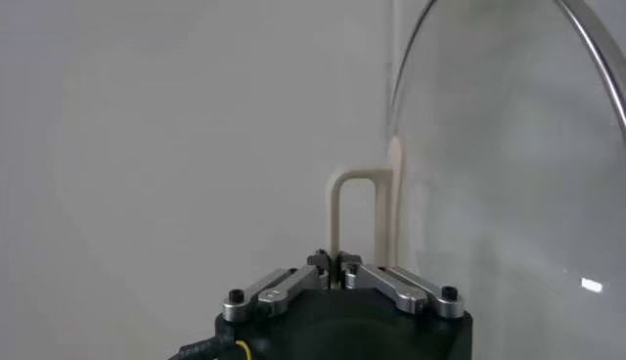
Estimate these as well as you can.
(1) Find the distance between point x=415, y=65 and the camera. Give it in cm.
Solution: 39.5 cm.
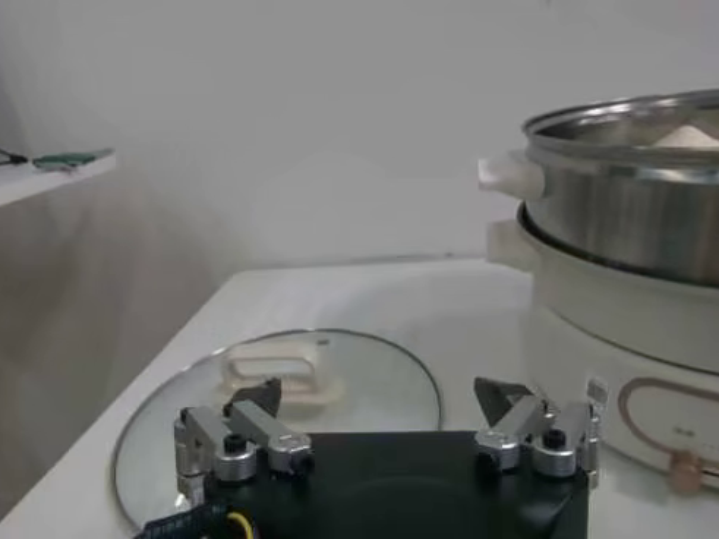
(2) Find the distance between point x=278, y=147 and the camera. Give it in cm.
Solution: 69.3 cm.
